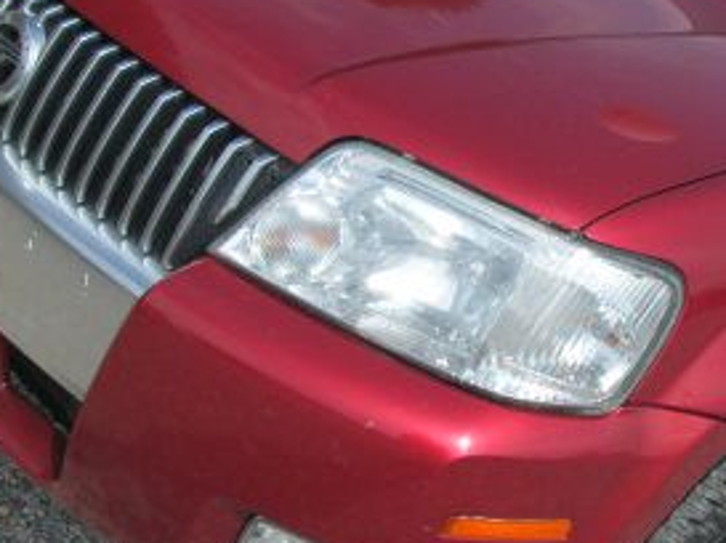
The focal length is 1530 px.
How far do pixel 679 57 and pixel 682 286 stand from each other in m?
0.58

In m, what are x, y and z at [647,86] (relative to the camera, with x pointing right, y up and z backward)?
(0.43, 0.28, -2.29)

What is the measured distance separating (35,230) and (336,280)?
0.51 metres

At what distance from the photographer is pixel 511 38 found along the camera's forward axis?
2329mm

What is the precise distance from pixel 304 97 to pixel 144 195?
0.28 metres

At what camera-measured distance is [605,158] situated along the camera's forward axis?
2057mm

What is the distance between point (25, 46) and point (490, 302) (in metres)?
0.88

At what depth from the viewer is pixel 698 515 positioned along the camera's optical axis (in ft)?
7.16

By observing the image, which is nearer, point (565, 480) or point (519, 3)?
point (565, 480)

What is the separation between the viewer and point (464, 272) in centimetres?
199

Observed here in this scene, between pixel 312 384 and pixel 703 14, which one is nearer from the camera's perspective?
pixel 312 384

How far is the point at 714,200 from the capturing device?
207cm

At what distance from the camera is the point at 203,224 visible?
2.13m

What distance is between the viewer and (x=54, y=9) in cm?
239

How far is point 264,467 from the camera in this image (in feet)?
6.64

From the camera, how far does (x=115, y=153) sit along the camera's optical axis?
2228mm

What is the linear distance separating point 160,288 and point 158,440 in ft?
0.67

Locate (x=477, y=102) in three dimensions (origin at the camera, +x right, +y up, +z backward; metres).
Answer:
(0.16, 0.23, -2.11)

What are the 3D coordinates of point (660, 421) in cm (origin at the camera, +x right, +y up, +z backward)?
(40, -20, -203)

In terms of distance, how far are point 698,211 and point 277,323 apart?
58cm

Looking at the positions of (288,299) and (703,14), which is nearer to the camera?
(288,299)
